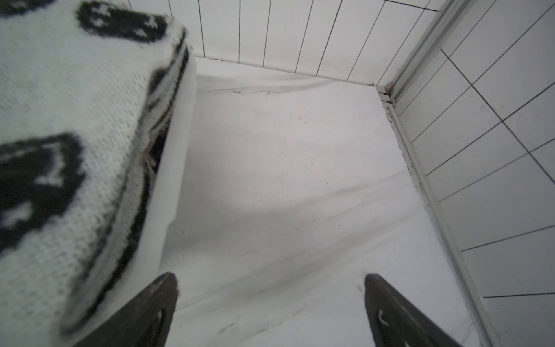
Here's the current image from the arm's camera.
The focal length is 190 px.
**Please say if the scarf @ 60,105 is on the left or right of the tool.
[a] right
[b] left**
[b] left

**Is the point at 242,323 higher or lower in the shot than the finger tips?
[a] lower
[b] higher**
[a] lower

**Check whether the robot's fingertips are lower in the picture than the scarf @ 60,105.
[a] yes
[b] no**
[a] yes

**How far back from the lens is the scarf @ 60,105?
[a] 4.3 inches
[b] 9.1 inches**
[a] 4.3 inches

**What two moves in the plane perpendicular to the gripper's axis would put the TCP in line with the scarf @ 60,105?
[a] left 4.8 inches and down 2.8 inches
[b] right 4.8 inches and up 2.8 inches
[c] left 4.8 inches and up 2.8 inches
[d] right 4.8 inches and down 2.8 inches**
[c] left 4.8 inches and up 2.8 inches

